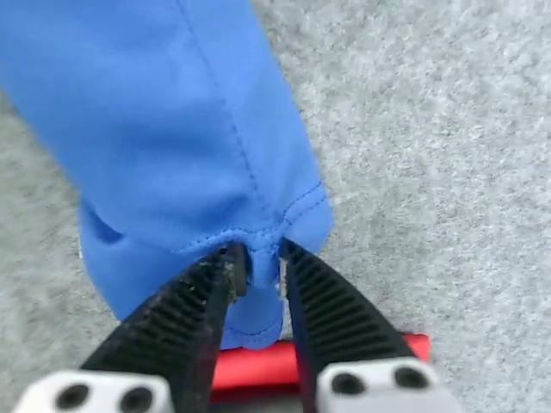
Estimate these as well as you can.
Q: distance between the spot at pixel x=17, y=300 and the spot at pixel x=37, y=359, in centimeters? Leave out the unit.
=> 3.5
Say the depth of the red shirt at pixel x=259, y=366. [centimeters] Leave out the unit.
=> 17.9
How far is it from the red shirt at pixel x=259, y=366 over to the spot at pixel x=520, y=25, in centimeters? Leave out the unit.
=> 17.0
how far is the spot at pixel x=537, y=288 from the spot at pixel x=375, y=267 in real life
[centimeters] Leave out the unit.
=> 8.4
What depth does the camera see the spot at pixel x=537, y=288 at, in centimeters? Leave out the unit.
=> 19.0
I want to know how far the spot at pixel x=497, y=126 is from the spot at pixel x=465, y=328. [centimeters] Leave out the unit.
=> 10.5
